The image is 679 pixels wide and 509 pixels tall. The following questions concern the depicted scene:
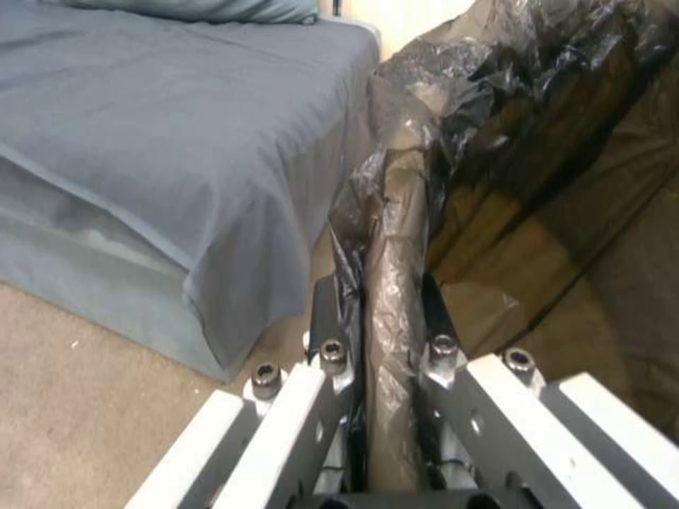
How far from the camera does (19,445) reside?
47.1 cm

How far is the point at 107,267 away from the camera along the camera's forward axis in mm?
504

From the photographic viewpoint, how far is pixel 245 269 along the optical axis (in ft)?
1.312

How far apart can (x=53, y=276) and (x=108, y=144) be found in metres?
0.315

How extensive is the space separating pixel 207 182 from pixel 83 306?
38.5 centimetres

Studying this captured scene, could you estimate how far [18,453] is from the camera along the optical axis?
1.523 feet

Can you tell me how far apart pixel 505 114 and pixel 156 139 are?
364mm

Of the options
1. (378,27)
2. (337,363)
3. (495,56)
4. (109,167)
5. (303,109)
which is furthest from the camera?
(378,27)

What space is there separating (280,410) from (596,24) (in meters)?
0.167

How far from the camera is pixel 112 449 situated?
0.479 metres

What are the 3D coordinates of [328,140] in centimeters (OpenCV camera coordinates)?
(-1.8, -14.7, 57.6)

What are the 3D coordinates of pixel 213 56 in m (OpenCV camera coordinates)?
(-0.224, -0.272, 0.621)

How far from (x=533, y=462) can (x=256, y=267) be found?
372mm

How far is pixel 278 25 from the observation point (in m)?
0.856

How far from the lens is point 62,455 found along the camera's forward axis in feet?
1.533

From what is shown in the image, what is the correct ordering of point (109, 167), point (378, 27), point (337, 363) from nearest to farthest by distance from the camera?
1. point (337, 363)
2. point (109, 167)
3. point (378, 27)

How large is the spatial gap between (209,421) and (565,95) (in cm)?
17.0

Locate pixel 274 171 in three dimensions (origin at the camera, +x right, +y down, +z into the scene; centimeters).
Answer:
(-7.7, -7.8, 41.6)

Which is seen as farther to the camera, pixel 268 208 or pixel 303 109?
pixel 303 109

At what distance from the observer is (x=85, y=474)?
0.456m

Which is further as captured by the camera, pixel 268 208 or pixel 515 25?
pixel 268 208

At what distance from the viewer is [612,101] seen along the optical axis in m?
0.158

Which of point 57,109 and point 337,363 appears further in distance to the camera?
point 57,109
